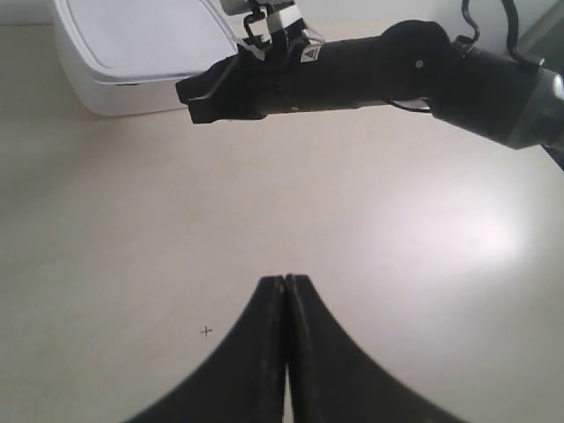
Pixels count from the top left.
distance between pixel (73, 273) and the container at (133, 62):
21.0 centimeters
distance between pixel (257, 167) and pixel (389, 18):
50.9 centimeters
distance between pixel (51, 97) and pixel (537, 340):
61.6 centimeters
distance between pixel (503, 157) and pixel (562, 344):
32.0 centimeters
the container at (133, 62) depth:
43.3 centimeters
